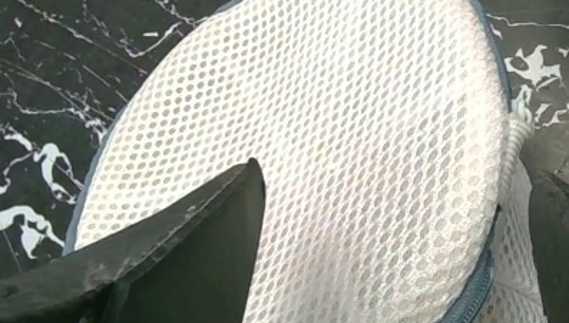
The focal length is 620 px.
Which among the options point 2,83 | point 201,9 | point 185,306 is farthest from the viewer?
point 2,83

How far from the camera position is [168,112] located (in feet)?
0.79

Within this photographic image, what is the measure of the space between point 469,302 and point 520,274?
5.3cm

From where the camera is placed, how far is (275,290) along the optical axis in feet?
0.55

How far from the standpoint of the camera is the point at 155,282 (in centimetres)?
9.6

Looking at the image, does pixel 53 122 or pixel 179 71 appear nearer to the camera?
pixel 179 71

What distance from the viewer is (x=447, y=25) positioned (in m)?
0.17

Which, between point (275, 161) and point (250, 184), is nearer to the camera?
point (250, 184)

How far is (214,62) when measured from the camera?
0.781 feet

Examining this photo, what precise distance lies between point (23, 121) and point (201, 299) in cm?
35.5

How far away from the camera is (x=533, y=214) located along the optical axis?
5.43 inches

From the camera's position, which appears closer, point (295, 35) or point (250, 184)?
point (250, 184)

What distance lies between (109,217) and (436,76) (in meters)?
0.13

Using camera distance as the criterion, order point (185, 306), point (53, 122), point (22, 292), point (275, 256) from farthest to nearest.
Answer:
point (53, 122) > point (275, 256) > point (185, 306) > point (22, 292)

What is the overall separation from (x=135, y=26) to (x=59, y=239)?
5.35 inches

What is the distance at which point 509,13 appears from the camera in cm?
30.0

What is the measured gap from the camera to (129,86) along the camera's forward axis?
1.318ft

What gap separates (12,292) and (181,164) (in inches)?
5.71

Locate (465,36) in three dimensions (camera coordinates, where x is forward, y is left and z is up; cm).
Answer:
(16.6, -5.0, 3.5)

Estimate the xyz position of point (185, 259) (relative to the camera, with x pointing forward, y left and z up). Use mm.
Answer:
(107, 15, -16)

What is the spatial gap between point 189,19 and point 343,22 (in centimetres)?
20.8

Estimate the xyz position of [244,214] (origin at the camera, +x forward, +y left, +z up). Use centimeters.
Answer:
(14.1, 0.8, -1.1)

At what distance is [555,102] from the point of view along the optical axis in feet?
0.92
